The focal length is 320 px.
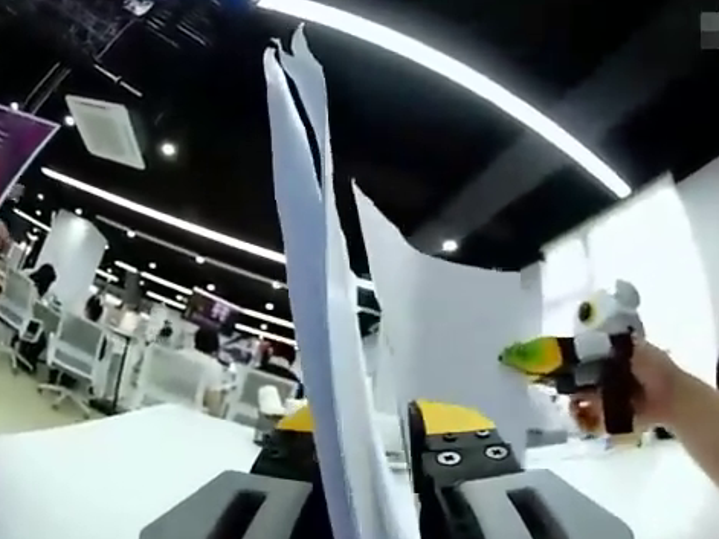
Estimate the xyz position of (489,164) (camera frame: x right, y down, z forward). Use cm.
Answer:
(108.5, -87.8, 244.3)

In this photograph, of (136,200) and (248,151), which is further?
(136,200)

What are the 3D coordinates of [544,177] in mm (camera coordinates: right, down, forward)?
(1621, -792, 2414)

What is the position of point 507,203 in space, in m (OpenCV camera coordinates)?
(1.435, -0.627, 2.845)

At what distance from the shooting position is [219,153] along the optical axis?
9.261ft

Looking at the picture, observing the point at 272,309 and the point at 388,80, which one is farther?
the point at 272,309

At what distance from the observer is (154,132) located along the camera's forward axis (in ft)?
8.451

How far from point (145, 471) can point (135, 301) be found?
3.238 meters

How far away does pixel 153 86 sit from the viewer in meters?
0.394

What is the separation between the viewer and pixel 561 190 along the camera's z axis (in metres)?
2.483

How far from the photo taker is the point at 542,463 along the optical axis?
83.5 cm

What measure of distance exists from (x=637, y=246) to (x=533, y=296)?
131.0 centimetres

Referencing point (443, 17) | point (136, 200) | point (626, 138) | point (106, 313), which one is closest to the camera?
point (443, 17)

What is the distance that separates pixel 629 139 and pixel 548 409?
226.6cm

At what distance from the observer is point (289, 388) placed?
7.240 feet

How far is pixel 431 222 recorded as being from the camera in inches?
131.84

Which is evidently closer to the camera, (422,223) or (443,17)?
(443,17)

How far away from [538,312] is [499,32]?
2.641 m

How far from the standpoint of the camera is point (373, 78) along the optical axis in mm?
1954

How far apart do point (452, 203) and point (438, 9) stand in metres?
1.904

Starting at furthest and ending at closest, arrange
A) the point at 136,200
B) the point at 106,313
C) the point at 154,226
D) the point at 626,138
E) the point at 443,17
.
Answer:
the point at 154,226
the point at 136,200
the point at 106,313
the point at 626,138
the point at 443,17

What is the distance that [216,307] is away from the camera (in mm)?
2984

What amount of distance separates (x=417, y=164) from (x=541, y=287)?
1860mm
